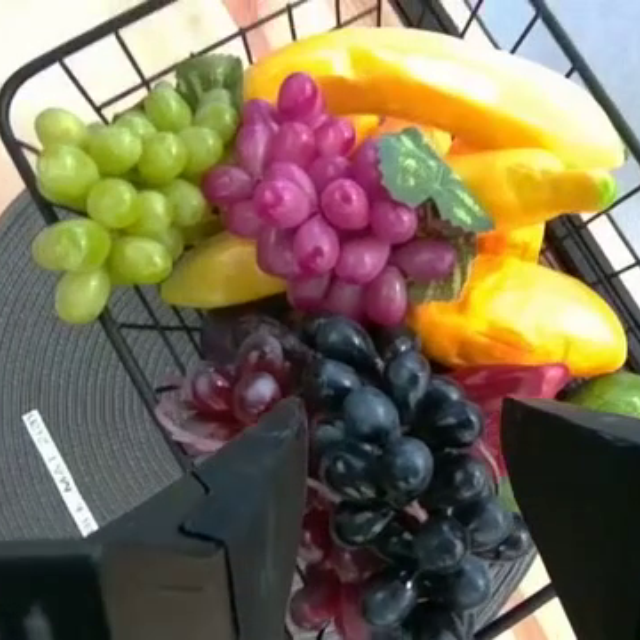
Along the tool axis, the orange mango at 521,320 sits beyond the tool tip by 0.130 meters.
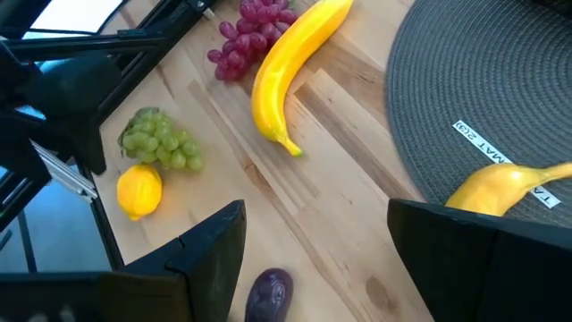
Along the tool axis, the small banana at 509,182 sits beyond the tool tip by 0.097 meters.
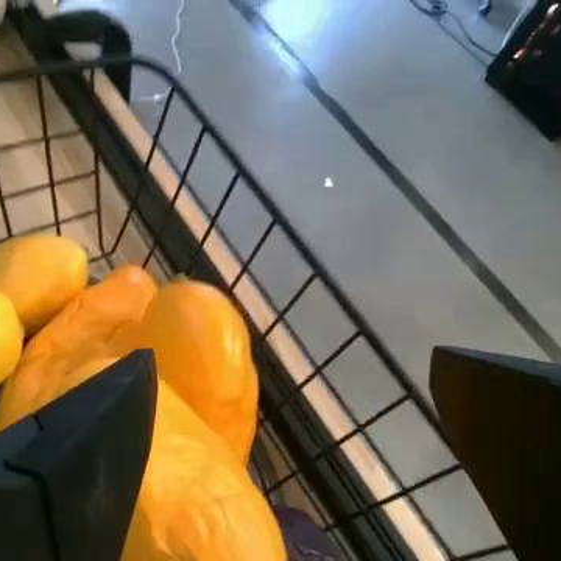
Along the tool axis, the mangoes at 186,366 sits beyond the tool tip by 0.092 meters.
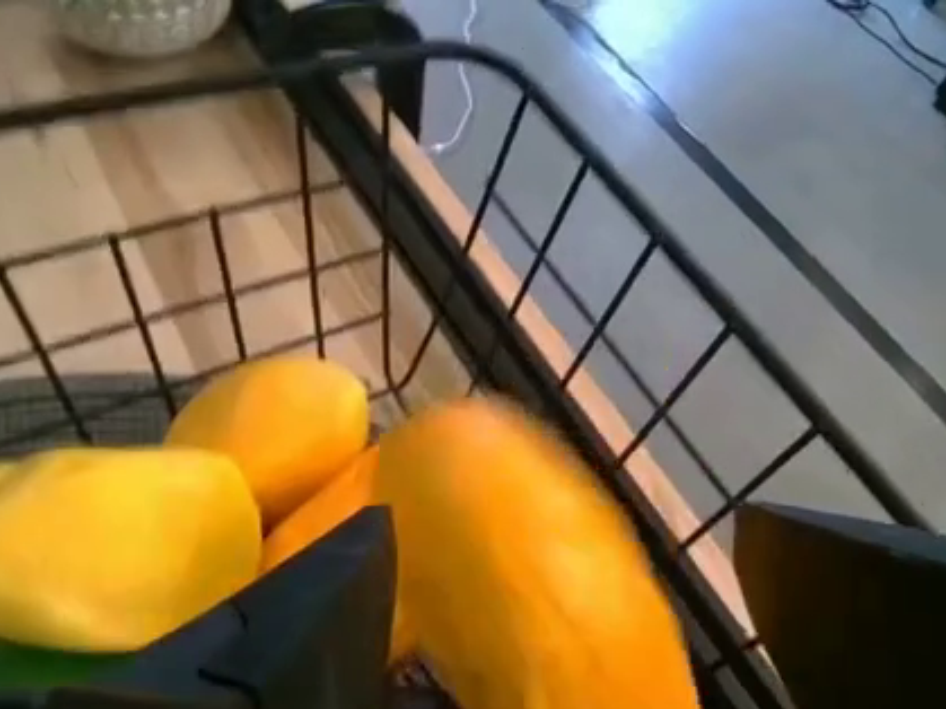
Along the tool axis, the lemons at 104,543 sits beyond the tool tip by 0.038 meters.
